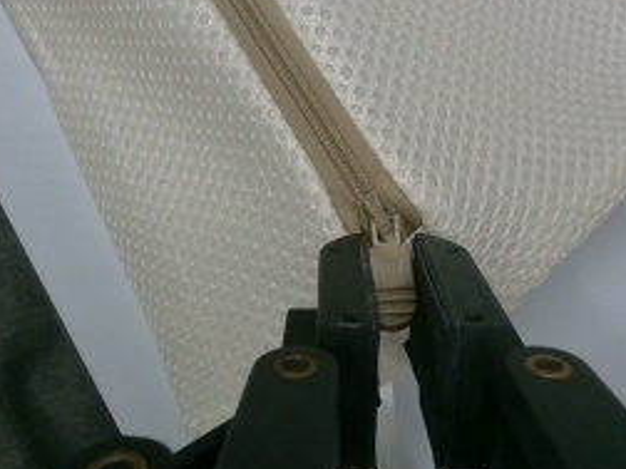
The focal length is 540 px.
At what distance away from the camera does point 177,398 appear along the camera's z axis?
128 mm

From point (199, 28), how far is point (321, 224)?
0.049 m

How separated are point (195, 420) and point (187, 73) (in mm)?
77

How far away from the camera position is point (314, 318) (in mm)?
82

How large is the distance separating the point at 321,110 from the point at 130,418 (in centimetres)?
8.5

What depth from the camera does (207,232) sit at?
4.65 inches

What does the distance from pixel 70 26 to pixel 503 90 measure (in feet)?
0.362

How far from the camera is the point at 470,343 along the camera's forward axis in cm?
7.2

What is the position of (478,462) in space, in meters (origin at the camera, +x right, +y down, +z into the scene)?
(0.024, 0.033, 0.077)

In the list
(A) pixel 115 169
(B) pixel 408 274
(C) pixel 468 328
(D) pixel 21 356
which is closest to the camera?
(C) pixel 468 328

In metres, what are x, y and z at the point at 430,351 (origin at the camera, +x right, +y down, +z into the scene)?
(0.018, 0.018, 0.081)

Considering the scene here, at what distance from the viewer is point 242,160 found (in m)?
0.111

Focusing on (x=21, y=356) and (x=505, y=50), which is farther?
(x=21, y=356)

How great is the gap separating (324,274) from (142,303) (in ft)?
0.258

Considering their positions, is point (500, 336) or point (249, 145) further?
point (249, 145)

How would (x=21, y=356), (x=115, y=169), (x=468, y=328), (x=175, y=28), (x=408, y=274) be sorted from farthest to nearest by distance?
1. (x=21, y=356)
2. (x=115, y=169)
3. (x=175, y=28)
4. (x=408, y=274)
5. (x=468, y=328)

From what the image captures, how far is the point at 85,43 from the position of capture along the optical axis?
0.461ft

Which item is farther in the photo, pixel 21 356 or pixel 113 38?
pixel 21 356

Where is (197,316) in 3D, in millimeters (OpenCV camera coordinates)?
(-25, 18, 121)

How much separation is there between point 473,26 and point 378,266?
7.2 centimetres

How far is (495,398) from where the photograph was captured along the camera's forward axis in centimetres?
7.2

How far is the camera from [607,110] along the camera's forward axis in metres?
0.132

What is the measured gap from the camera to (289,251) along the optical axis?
10.4 centimetres
